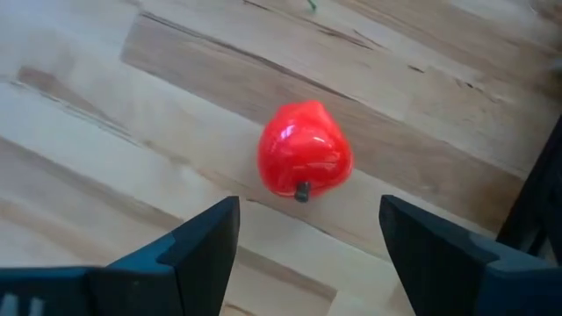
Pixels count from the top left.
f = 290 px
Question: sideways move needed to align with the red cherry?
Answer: 1 millimeter to the left

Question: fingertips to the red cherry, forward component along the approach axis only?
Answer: about 46 millimeters

